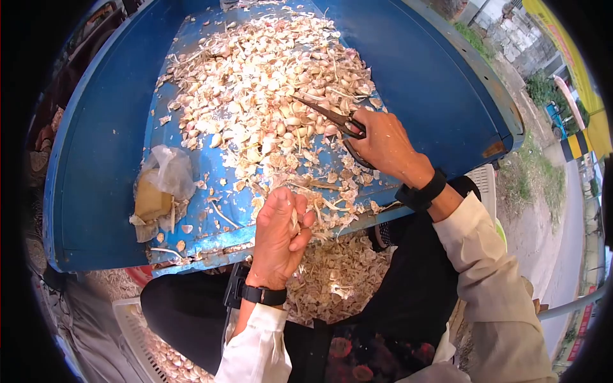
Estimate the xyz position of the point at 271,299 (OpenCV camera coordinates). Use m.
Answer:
(-0.063, 0.128, 0.229)

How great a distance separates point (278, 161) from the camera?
0.342m

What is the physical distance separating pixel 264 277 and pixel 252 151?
22.0 centimetres

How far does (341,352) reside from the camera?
280 mm

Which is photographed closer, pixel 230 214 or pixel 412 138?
pixel 230 214

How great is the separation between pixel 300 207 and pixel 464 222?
0.221 m

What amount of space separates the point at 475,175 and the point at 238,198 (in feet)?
2.910

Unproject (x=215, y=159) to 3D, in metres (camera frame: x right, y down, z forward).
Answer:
(-0.206, -0.084, 0.342)

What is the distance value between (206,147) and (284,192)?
24.8 cm

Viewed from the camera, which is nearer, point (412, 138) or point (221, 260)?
point (221, 260)

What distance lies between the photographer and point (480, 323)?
150mm

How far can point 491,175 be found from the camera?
0.572 meters

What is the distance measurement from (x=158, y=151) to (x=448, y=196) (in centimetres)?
46.2

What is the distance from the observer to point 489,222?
0.642ft

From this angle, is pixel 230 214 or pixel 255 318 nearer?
pixel 255 318

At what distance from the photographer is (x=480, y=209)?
20.3 cm

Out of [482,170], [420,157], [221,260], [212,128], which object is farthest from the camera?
[482,170]

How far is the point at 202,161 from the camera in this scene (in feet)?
1.116

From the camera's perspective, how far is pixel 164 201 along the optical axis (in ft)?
0.878

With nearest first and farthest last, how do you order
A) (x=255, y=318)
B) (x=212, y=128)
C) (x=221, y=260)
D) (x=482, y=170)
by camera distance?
(x=255, y=318), (x=221, y=260), (x=212, y=128), (x=482, y=170)

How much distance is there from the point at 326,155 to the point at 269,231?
201mm

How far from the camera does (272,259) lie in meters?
0.224

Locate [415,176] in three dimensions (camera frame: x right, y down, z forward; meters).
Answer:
(0.120, -0.032, 0.225)
